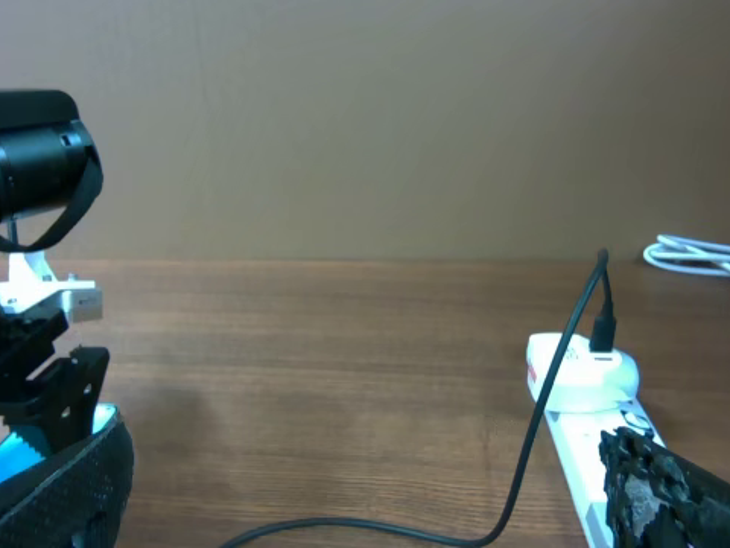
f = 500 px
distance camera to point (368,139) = 584 millimeters
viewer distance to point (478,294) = 552 millimeters
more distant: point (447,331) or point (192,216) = point (192,216)
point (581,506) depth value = 289 millimeters
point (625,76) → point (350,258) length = 383 millimeters
